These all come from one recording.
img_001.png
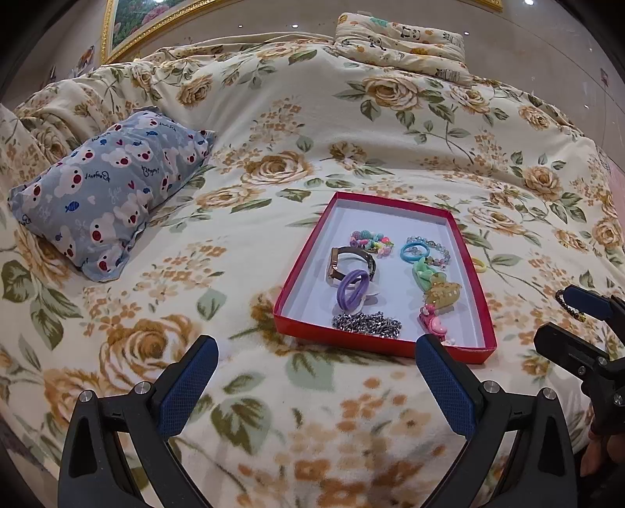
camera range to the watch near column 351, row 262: 30.7 cm
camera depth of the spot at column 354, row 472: 11.1 cm
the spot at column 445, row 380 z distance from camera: 7.7 cm
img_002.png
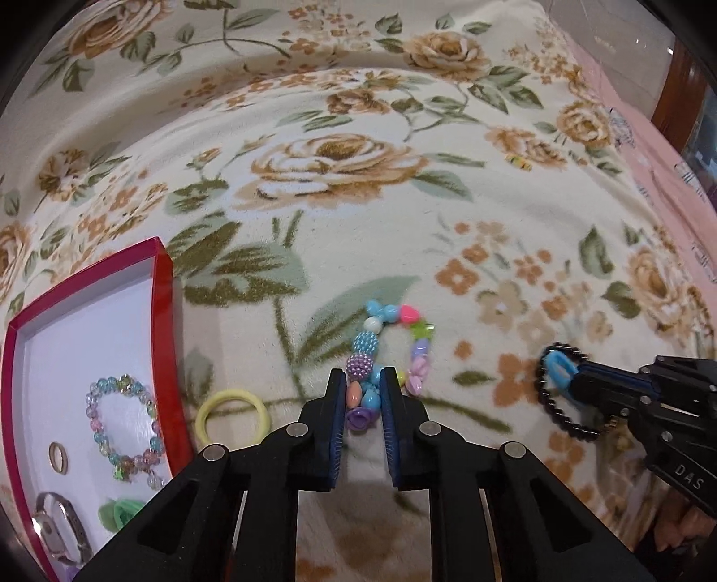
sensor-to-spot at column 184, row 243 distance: 17.0 cm
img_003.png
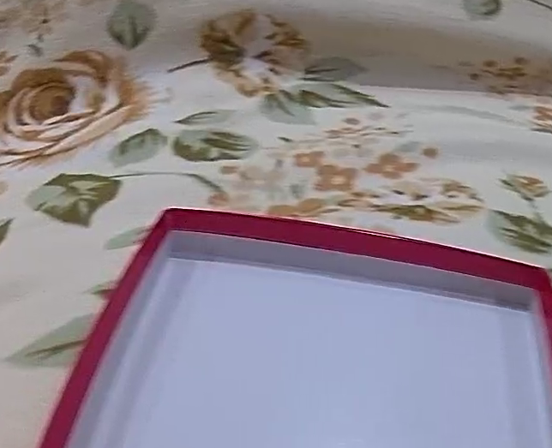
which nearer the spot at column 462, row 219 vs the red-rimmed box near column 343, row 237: the red-rimmed box near column 343, row 237
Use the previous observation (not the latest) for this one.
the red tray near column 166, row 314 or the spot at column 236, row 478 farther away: the red tray near column 166, row 314
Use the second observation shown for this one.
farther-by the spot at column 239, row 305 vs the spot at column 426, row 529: 6.0 cm
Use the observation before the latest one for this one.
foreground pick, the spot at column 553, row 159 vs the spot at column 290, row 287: the spot at column 290, row 287
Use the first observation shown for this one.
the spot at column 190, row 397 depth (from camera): 7.6 cm
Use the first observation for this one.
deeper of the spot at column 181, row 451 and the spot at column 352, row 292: the spot at column 352, row 292
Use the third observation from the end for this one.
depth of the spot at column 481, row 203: 46.7 cm
